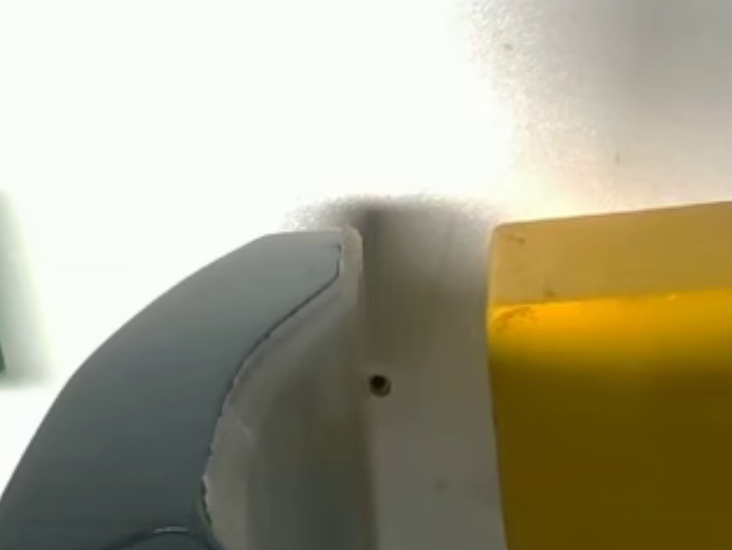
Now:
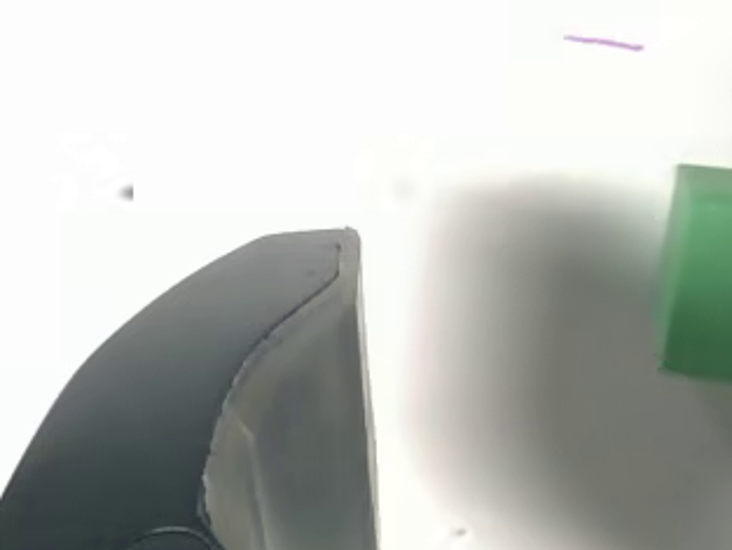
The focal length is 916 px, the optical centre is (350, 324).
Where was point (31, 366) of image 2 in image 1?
out of view
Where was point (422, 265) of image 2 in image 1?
out of view
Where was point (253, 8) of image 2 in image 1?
out of view
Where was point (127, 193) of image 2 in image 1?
out of view
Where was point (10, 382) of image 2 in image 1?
out of view
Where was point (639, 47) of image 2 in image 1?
out of view
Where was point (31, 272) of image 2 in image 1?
out of view
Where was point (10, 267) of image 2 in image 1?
out of view
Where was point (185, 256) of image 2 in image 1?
out of view
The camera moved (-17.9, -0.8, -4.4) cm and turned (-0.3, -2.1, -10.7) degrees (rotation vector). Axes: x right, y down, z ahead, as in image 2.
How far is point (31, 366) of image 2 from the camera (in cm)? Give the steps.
In image 1: out of view, so can't triangulate
Depth ≈ 29.4 cm
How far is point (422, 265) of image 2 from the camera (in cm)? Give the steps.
In image 1: out of view, so can't triangulate
Depth ≈ 24.8 cm
